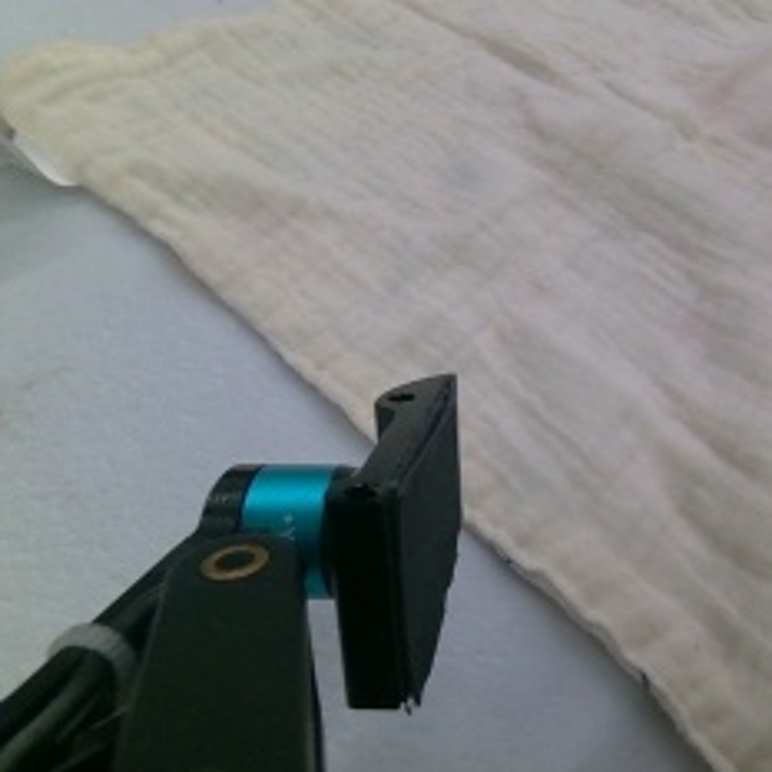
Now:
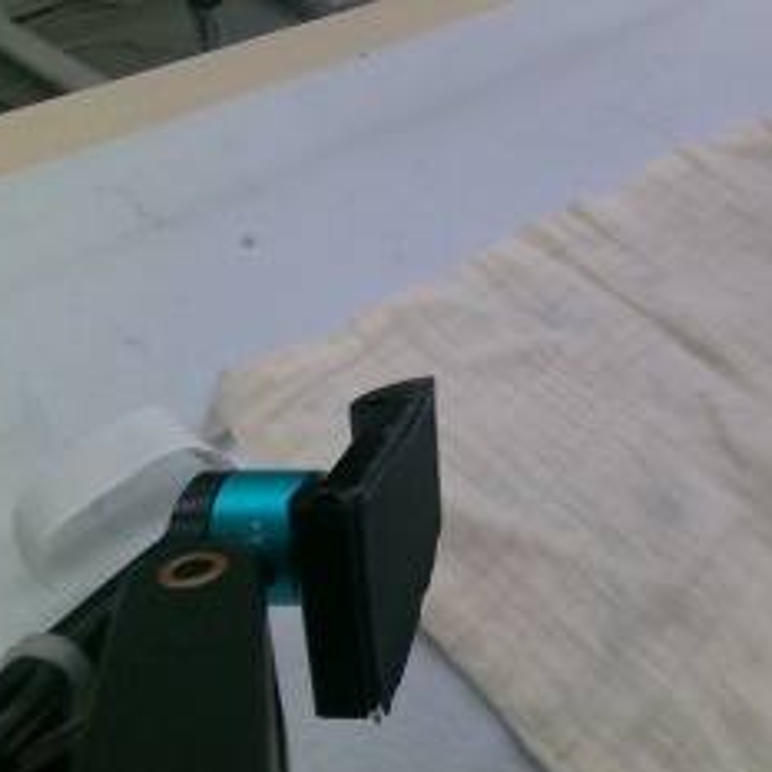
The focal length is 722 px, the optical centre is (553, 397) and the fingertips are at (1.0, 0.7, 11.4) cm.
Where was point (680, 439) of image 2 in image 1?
[489, 127]
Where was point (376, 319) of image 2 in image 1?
[180, 37]
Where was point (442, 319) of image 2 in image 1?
[253, 40]
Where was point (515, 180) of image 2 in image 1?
out of view
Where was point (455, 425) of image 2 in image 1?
[252, 123]
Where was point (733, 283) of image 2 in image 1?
[567, 13]
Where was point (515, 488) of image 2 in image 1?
[309, 168]
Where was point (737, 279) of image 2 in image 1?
[571, 11]
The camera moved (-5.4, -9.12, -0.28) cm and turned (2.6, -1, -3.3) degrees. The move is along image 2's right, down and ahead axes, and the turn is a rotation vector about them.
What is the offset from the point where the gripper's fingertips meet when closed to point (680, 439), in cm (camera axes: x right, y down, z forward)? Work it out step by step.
Match in image 1: (489, 127)
Lens distortion: small
Without the rotation = (489, 127) rotated by (-2.6, 1, 3.3) degrees = (517, 161)
Disparity in y = 161 - 439 = -278 px
Pixels from centre = 161 - 397 = -236 px
Depth = (focal length * move down - pixels from centre * move ahead) / disparity = (722 * (-9.12) - (-236) * (-0.28)) / (-278) = (-6584.64 - 66.08) / (-278) = -6650.72 / (-278) = 23.9 cm
Right of the camera = (x - centre x) * depth / focal length = (680 - 553) * 23.9 / 722 = 4.2 cm
Down from the camera = (y - centre y) * depth / focal length = (439 - 397) * 23.9 / 722 = 1.4 cm
From the fingertips = (right, down, depth) - fingertips = (4.2, 1.4, 23.9) - (1.0, 0.7, 11.4) = (3.2, 0.7, 12.5) cm
Between the fingers? no
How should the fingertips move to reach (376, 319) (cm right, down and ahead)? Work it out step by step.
Match in image 1: (180, 37)
Lens distortion: small
Without the rotation = (180, 37) rotated by (-2.6, 1, 3.3) degrees = (223, 60)
Disparity in y = 60 - 319 = -259 px
Pixels from centre = 60 - 397 = -337 px
Depth = (focal length * move down - pixels from centre * move ahead) / disparity = (722 * (-9.12) - (-337) * (-0.28)) / (-259) = (-6584.64 - 94.36) / (-259) = -6679 / (-259) = 25.8 cm
Right of the camera = (x - centre x) * depth / focal length = (376 - 553) * 25.8 / 722 = -6.3 cm
Down from the camera = (y - centre y) * depth / focal length = (319 - 397) * 25.8 / 722 = -2.8 cm
From the fingertips = (right, down, depth) - fingertips = (-6.3, -2.8, 25.8) - (1.0, 0.7, 11.4) = (-7.3, -3.5, 14.4) cm
Between the fingers? no
